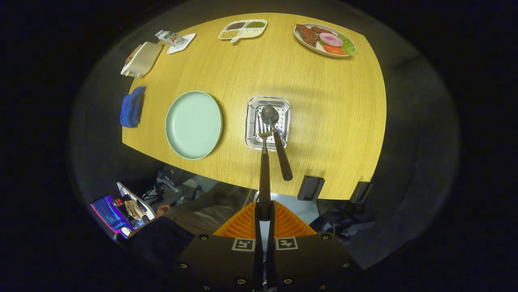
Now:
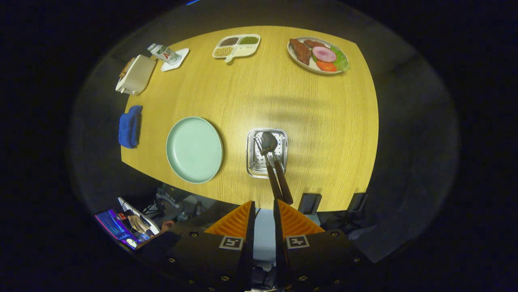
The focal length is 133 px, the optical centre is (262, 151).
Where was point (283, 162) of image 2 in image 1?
[285, 137]
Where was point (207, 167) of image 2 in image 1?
[205, 142]
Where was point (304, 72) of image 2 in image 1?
[311, 53]
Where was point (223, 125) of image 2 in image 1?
[225, 99]
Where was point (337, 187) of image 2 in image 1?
[341, 171]
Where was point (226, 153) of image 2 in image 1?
[226, 127]
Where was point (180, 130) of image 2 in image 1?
[180, 105]
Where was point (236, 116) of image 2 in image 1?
[238, 90]
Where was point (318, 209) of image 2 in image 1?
[319, 196]
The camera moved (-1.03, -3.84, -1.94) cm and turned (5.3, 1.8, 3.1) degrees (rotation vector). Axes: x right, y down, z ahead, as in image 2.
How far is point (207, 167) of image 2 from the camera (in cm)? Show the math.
Match in image 1: (205, 142)
Lens distortion: small
With the camera's turn undone = (205, 142) rotated by (-5.3, -1.8, -3.1) degrees = (200, 158)
Shift in y = 158 - 167 = -9 px, too small to triangulate
Depth ≈ 35.6 cm
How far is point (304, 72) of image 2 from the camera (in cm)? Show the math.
Match in image 1: (311, 53)
Lens distortion: too large to triangulate
Depth ≈ 30.6 cm
